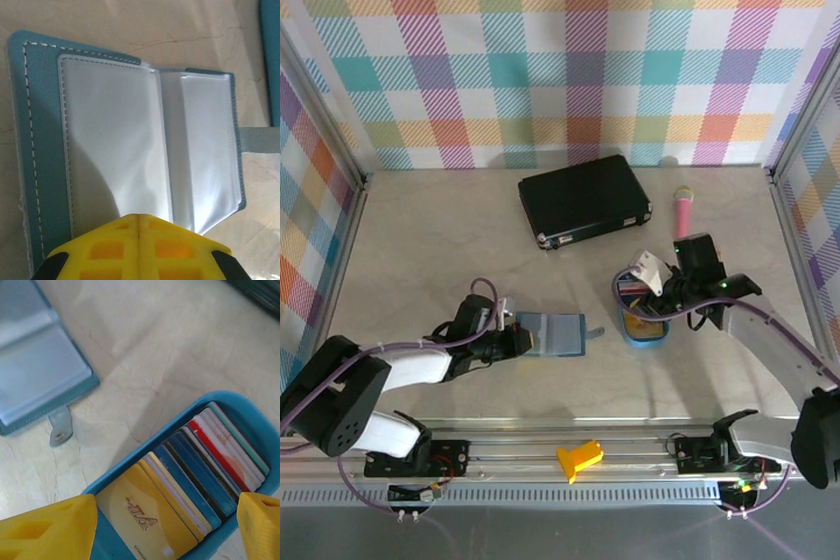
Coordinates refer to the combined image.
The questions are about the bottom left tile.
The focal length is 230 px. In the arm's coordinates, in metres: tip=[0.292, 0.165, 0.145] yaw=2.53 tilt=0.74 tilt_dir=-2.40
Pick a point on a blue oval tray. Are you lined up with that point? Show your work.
Blue oval tray: at (270, 449)
Where the gripper would land if lowered vertically: (141, 493)
Offset right in the image ≈ 0.119 m
Offset up in the image ≈ 0.038 m
Image right, in the arm's axes = (cos(yaw), sin(yaw)) = (cos(2.53), sin(2.53)) = (-0.819, 0.574)
Image up, in the arm's axes = (-sin(yaw), cos(yaw)) = (-0.574, -0.819)
Move = offset right × image right + offset up × image up = 0.119 × (-0.819, 0.574) + 0.038 × (-0.574, -0.819) = (-0.119, 0.037) m
Goal = tip + move = (0.292, 0.165) + (-0.119, 0.037) = (0.173, 0.202) m
Distance to move = √((-0.119)² + 0.037²) = 0.125 m
Lined up (within 0.02 m)? 0.125 ≥ 0.02, so no
